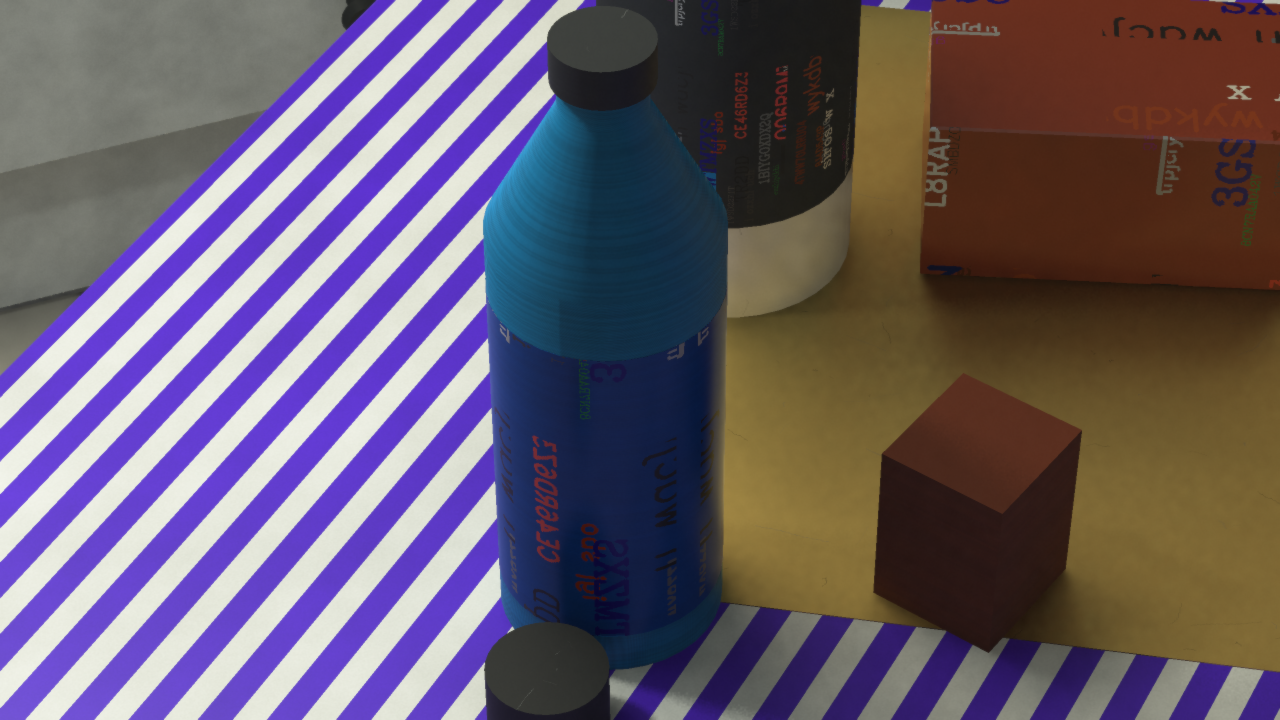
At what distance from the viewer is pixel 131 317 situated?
3.670 ft

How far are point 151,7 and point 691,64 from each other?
1.02 m

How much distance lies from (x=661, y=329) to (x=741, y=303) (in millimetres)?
207

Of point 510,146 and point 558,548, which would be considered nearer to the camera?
point 558,548

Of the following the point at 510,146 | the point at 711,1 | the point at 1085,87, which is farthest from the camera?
the point at 510,146

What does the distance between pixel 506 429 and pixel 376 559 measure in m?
0.10

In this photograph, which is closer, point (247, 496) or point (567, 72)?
point (567, 72)

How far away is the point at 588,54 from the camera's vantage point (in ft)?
2.86

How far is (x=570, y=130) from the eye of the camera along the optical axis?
34.88 inches

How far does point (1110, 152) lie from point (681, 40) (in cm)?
15.6

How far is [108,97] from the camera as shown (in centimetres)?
203.8

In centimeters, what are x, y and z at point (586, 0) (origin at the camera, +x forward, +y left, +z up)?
(125.4, 2.1, 13.9)

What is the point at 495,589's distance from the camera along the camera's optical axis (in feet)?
3.35

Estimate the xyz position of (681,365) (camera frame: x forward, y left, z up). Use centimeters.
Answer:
(92.1, -1.2, -0.2)

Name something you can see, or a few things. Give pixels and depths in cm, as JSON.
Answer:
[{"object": "bottle", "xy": [608, 356], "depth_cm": 90.9}]

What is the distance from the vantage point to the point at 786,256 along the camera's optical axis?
1.10 meters

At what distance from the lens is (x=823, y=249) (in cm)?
111.5

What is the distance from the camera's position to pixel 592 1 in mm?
1254
